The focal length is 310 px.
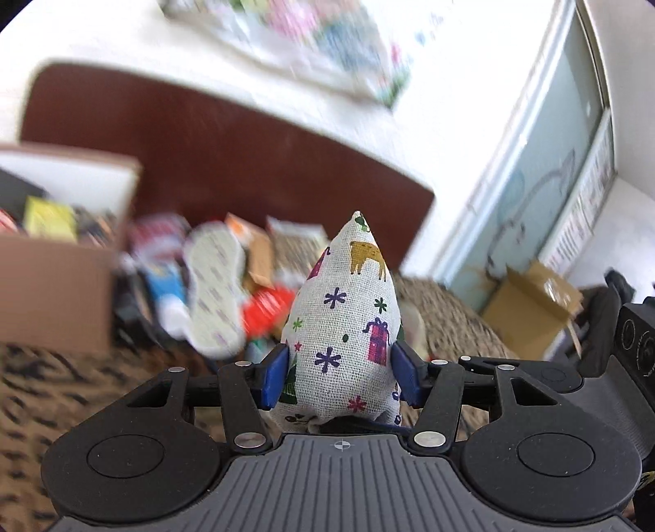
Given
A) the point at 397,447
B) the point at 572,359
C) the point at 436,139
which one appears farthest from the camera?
the point at 572,359

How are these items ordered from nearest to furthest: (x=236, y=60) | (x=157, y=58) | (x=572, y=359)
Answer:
(x=157, y=58)
(x=236, y=60)
(x=572, y=359)

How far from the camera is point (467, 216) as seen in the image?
89.8cm

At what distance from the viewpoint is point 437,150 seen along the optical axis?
693 millimetres

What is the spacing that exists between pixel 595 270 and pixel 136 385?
2.807 m

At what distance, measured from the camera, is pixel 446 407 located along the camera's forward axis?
0.072 m

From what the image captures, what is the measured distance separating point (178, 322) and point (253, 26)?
0.418 meters

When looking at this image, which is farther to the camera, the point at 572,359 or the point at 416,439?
the point at 572,359

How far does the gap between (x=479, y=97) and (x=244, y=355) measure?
0.824 m

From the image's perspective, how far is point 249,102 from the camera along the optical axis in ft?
1.366

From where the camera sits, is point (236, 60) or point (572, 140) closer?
point (236, 60)

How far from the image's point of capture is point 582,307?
158.4cm

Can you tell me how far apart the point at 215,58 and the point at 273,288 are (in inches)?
14.12

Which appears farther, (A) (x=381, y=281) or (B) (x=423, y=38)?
(B) (x=423, y=38)

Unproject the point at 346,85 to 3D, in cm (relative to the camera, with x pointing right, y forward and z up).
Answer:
(1.2, 45.9, 33.6)

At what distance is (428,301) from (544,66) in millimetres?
912

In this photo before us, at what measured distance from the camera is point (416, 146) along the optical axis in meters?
0.651

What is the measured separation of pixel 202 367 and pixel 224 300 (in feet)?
0.277

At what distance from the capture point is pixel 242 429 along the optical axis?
6.4 cm

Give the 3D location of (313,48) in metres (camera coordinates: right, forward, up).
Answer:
(-0.040, 0.379, 0.358)

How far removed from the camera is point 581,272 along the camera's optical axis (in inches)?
77.10

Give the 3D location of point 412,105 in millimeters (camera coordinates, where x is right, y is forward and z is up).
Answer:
(159, 580, 375)

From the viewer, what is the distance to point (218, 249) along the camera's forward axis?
387 mm
